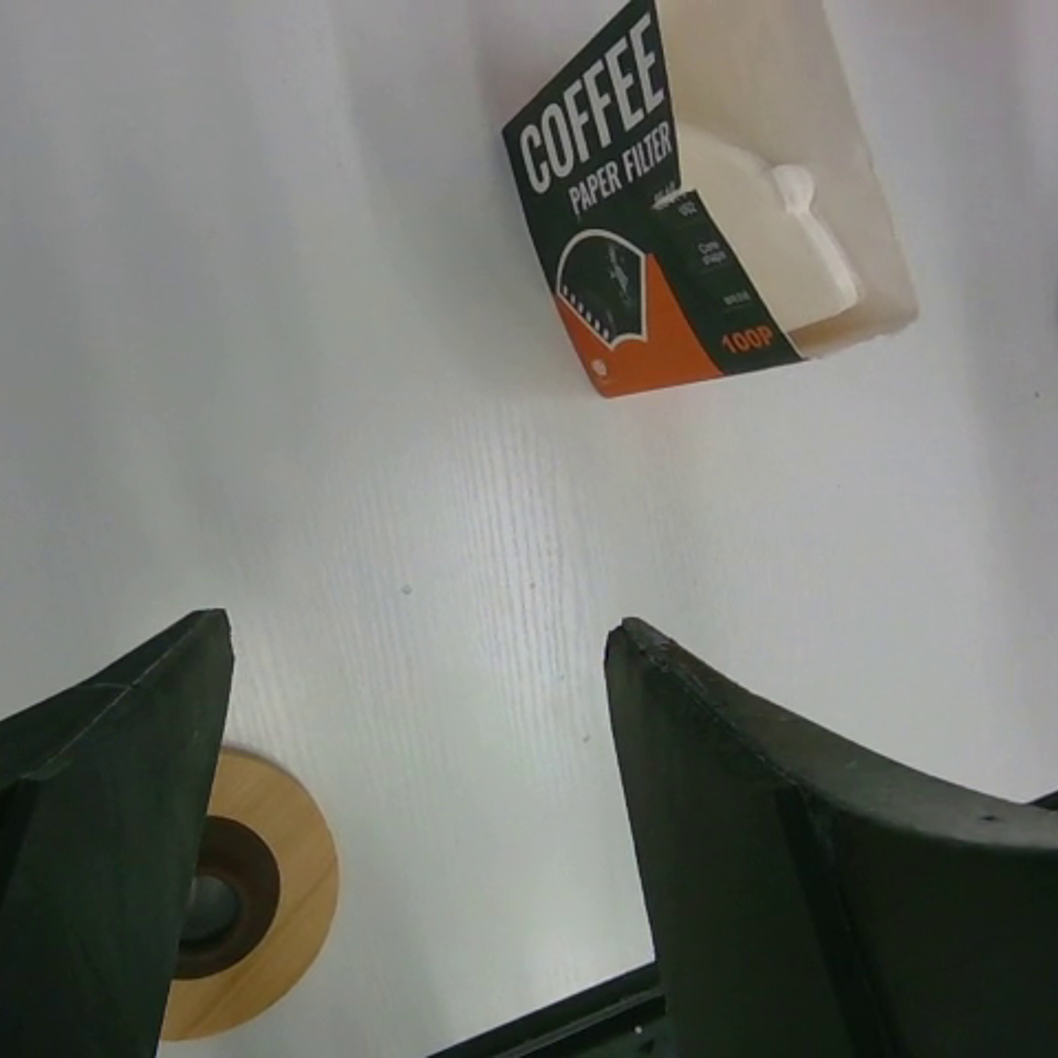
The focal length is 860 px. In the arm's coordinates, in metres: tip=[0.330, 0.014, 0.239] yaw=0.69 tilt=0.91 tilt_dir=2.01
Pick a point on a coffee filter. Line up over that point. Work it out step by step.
Coffee filter: pixel (754, 228)
Going straight down, the gripper lands at: (257, 575)
Gap right in the picture ≈ 0.168 m
Gap up in the picture ≈ 0.130 m
Picture right, in the arm's axes = (cos(yaw), sin(yaw)) = (cos(0.69), sin(0.69)) = (0.771, 0.637)
Picture up, in the arm's axes = (-sin(yaw), cos(yaw)) = (-0.637, 0.771)
Move = gap right × picture right + gap up × picture up = 0.168 × (0.771, 0.637) + 0.130 × (-0.637, 0.771) = (0.047, 0.207) m
Goal = tip + move = (0.330, 0.014) + (0.047, 0.207) = (0.377, 0.221) m
Distance to move = √(0.047² + 0.207²) = 0.212 m
Lined up to begin with (within 0.02 m)? 0.212 ≥ 0.02, so no
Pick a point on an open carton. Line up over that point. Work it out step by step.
Open carton: pixel (629, 221)
Going straight down, the gripper lands at: (257, 575)
Gap right in the picture ≈ 0.124 m
Gap up in the picture ≈ 0.132 m
Picture right, in the arm's axes = (cos(yaw), sin(yaw)) = (cos(0.69), sin(0.69)) = (0.771, 0.637)
Picture up, in the arm's axes = (-sin(yaw), cos(yaw)) = (-0.637, 0.771)
Move = gap right × picture right + gap up × picture up = 0.124 × (0.771, 0.637) + 0.132 × (-0.637, 0.771) = (0.012, 0.181) m
Goal = tip + move = (0.330, 0.014) + (0.012, 0.181) = (0.342, 0.195) m
Distance to move = √(0.012² + 0.181²) = 0.181 m
Lined up to begin with (within 0.02 m)? 0.181 ≥ 0.02, so no
